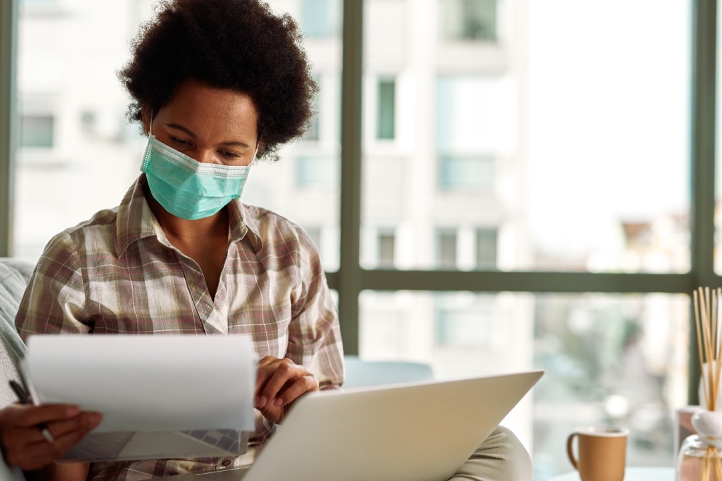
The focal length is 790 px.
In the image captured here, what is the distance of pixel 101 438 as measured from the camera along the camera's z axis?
0.98m

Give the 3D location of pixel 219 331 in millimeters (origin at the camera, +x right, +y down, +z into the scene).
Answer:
(-239, 154, 1332)

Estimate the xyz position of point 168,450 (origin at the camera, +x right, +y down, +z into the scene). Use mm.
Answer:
(-256, 279, 1048)

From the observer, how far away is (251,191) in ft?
8.25

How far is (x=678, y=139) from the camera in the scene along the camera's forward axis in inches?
98.8

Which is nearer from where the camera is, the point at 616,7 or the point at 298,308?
the point at 298,308

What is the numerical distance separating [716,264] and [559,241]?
1.53ft

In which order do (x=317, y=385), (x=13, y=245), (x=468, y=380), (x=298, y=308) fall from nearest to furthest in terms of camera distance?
1. (x=468, y=380)
2. (x=317, y=385)
3. (x=298, y=308)
4. (x=13, y=245)

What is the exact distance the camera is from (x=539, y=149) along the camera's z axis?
253cm

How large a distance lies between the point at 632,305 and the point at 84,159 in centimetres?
179

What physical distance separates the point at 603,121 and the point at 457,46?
20.6 inches

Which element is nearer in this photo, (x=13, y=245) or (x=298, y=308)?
(x=298, y=308)

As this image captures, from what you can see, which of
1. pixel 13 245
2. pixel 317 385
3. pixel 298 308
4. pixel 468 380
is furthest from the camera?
pixel 13 245

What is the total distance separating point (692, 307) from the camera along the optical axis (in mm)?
2439

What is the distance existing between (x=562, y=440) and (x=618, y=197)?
31.2 inches

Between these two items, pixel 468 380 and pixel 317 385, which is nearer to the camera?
pixel 468 380

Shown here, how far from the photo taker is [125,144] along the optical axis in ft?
8.28

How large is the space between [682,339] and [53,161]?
2.07 m

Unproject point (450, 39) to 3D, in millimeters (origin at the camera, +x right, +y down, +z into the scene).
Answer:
(283, -640, 2536)

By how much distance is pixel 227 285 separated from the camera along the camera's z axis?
4.61 ft

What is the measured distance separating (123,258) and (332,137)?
127cm

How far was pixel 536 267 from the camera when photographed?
2.51 meters

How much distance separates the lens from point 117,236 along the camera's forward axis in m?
1.34
